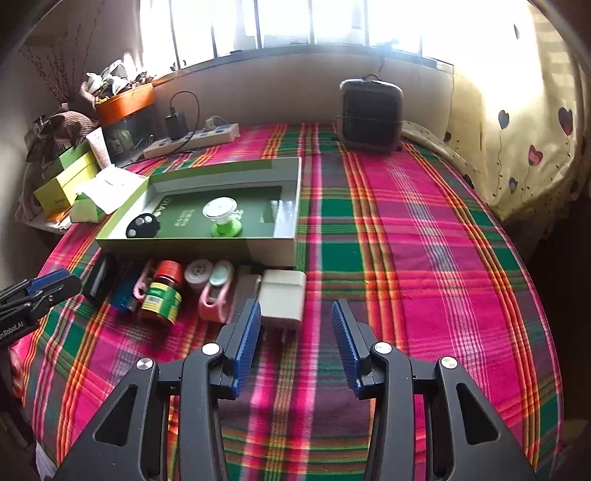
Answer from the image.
**Is the black key fob less or more of a hazard to an arm working on the right side of the view than to one on the left?**
less

**Which side of centre would the red-capped bottle at pixel (163, 292) appear on in a copy of this photo wrongly mirrored left-to-right once, left or right?**
right

**Does a push to the right in the image carry the red-capped bottle at pixel (163, 292) away from or toward the white charger?**
toward

